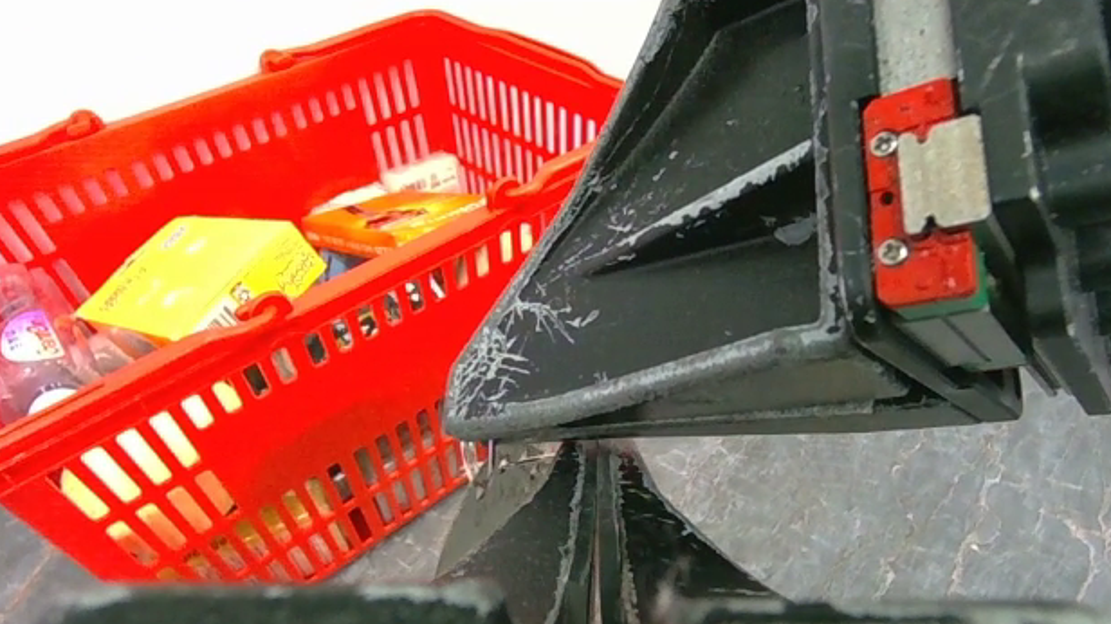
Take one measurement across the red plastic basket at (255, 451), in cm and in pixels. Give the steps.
Real span: about 36.6 cm
Opposite edges: (191, 99), (342, 566)
Apparent span = sqrt((342 - 191)^2 + (566 - 99)^2) = 491 px
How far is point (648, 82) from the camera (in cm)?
11.5
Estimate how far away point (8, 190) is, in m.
0.525
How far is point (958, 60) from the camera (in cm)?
6.3
